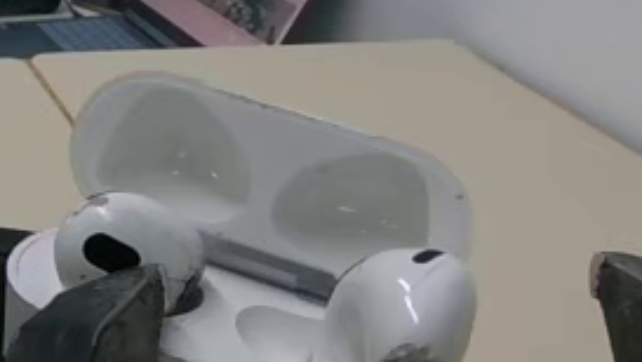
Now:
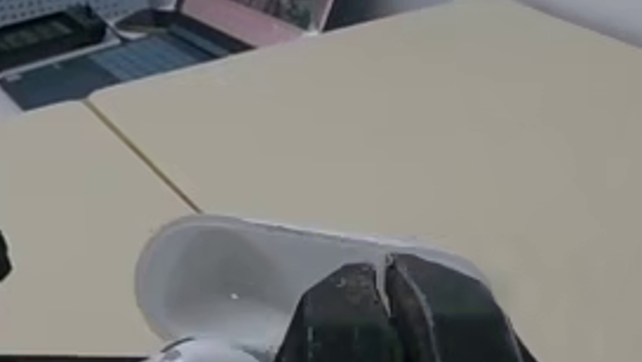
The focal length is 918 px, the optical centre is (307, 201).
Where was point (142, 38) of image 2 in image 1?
[95, 17]
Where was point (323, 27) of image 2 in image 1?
[280, 41]
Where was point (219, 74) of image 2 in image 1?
[168, 62]
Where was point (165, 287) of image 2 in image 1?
moved
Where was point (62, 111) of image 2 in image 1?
out of view
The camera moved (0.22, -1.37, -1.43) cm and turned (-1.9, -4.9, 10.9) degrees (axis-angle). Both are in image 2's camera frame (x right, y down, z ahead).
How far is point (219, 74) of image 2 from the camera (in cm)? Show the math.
Match in image 1: (168, 62)
Lens distortion: small
With the camera's turn undone = (168, 62) rotated by (1.9, 4.9, -10.9) degrees = (220, 54)
Shift in y = 54 − 74 = -20 px
Pixels from centre = 54 − 201 = -147 px
Depth = (focal length × move down − pixels from centre × move ahead) / shift = (918 × (-1.37) − (-147) × (-1.43)) / (-20) = (-1257.66 − 210.21) / (-20) = -1467.87 / (-20) = 73.4 cm
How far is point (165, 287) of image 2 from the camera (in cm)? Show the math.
Match in image 1: it moved, so can't triangulate
Depth ≈ 12.5 cm
